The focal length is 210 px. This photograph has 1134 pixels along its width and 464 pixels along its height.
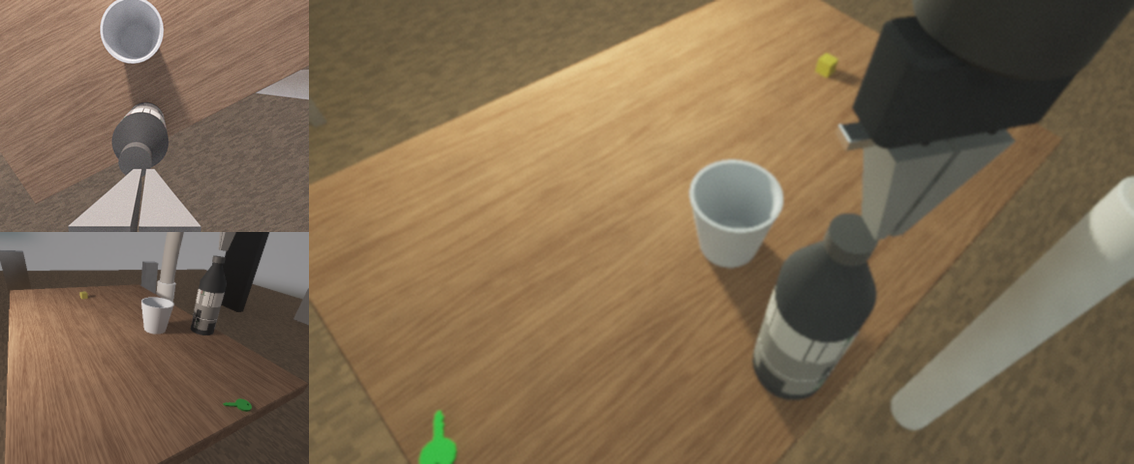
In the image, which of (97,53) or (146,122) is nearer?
(146,122)

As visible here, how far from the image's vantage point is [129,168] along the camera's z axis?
185 mm

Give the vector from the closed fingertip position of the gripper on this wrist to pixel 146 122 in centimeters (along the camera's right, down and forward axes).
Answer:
(0.0, -4.5, 5.7)

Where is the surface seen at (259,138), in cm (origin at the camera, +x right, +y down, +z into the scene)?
(58.8, 12.8, 115.2)

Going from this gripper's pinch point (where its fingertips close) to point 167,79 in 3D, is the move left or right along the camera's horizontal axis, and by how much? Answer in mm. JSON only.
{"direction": "right", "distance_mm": 32}

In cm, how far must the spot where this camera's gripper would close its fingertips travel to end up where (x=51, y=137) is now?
28.5

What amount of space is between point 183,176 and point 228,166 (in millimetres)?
266

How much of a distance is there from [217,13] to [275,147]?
3.469 feet

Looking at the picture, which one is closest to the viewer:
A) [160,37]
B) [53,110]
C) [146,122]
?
[146,122]

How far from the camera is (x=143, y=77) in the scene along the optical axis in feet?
1.21

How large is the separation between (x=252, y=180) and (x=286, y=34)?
1.05 meters

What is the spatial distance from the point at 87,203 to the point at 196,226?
1.30 meters

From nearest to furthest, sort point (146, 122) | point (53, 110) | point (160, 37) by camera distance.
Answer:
1. point (146, 122)
2. point (160, 37)
3. point (53, 110)

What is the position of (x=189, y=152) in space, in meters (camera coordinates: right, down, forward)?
(0.199, 0.207, 1.169)

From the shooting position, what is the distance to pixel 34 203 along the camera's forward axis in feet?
4.04

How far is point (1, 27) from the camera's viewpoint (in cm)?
35.5

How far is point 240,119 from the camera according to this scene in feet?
3.72

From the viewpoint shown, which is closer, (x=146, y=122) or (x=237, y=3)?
(x=146, y=122)

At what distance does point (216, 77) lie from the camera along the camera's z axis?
366 mm

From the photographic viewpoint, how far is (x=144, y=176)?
119.6 cm

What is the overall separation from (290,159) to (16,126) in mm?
1316

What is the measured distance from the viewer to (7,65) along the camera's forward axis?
366 millimetres

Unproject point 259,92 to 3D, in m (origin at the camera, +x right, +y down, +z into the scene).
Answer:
(0.454, -0.102, 0.893)

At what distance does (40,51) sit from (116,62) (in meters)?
0.13

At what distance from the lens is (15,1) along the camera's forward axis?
34.8 cm

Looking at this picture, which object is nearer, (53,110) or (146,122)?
(146,122)
